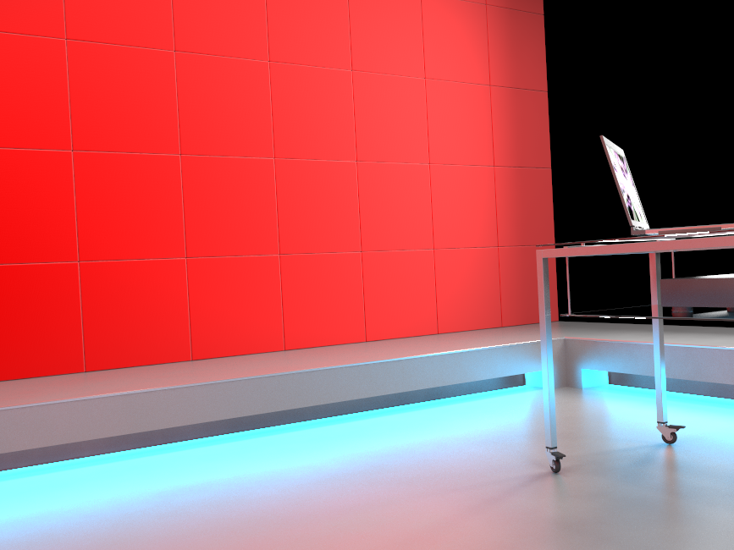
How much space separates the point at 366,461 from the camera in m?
2.51

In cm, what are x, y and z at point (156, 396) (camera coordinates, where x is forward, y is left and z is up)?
(272, 77, -44)

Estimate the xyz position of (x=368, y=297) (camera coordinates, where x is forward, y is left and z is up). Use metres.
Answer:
(4.17, -0.01, -0.12)

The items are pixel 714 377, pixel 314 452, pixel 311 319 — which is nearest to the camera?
pixel 314 452

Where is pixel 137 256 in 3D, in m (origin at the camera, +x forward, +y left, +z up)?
(3.49, 1.07, 0.09)

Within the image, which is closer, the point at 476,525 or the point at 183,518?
the point at 476,525

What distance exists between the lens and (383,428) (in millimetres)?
3032

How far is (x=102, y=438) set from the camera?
281 cm

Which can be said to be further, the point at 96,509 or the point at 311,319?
the point at 311,319

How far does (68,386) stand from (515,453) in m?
1.72

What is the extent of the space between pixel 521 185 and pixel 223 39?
2.09m

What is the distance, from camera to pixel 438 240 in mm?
4437

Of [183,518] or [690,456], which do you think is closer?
[183,518]

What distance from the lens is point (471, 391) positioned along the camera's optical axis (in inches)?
148

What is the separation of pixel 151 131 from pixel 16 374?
4.14 feet

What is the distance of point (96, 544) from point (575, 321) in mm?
3626

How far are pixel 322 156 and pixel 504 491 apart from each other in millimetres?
2371

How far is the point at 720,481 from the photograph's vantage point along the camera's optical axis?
2119mm

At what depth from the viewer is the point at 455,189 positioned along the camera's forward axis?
14.8 feet

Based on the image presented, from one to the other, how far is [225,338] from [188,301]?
266mm

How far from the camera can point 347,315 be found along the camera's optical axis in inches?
161

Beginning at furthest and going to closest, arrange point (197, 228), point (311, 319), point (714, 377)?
point (311, 319), point (197, 228), point (714, 377)

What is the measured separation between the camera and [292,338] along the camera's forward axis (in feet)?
12.8
